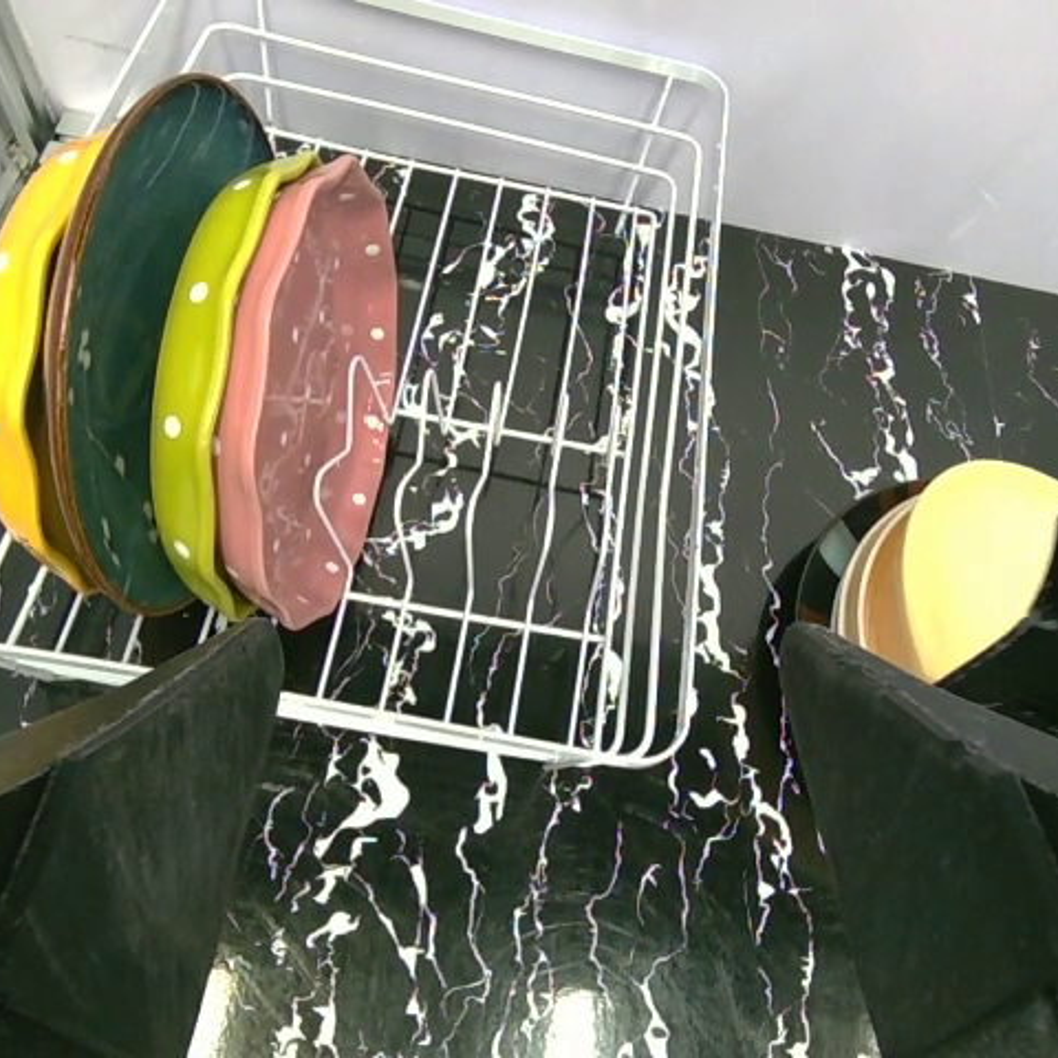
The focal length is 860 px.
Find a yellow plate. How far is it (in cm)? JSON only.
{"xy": [7, 406], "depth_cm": 27.3}
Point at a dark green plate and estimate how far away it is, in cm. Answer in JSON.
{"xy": [188, 137], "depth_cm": 30.9}
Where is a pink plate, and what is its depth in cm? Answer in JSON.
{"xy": [303, 428], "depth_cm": 33.9}
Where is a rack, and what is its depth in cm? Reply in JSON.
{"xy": [512, 618], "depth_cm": 45.2}
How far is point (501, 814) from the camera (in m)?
0.409
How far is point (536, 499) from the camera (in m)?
0.485
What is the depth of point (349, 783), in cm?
40.4
